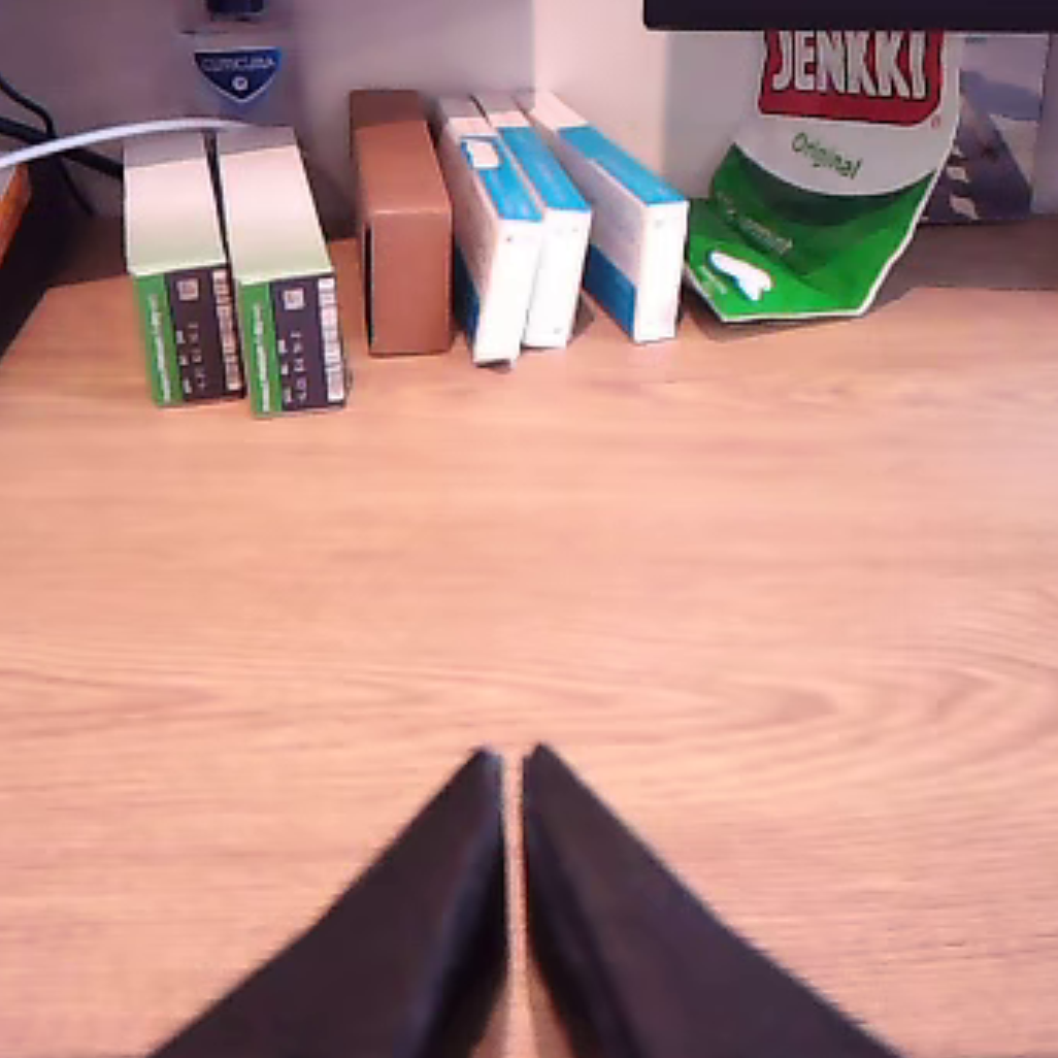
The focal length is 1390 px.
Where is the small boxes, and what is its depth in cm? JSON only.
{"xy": [385, 252], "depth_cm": 48.1}
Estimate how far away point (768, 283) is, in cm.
51.8
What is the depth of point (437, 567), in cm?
38.4
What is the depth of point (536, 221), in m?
0.471
